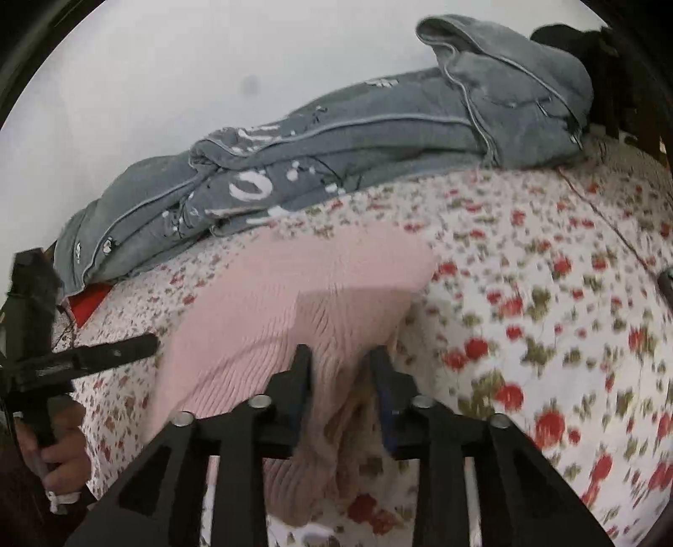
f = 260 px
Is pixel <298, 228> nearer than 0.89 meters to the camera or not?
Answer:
Yes
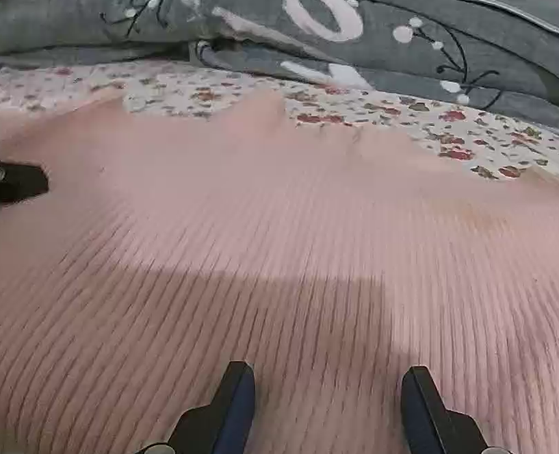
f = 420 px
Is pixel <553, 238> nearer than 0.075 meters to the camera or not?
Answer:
No
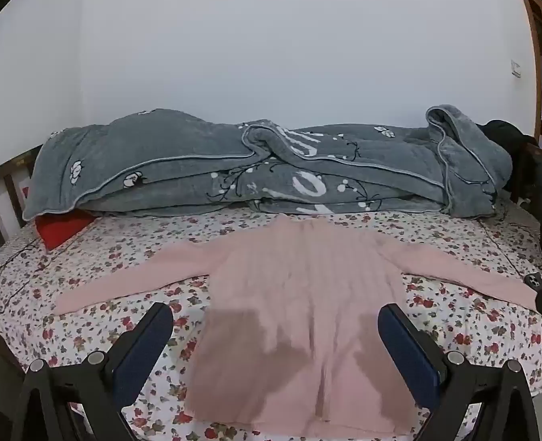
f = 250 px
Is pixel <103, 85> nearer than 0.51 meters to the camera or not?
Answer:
No
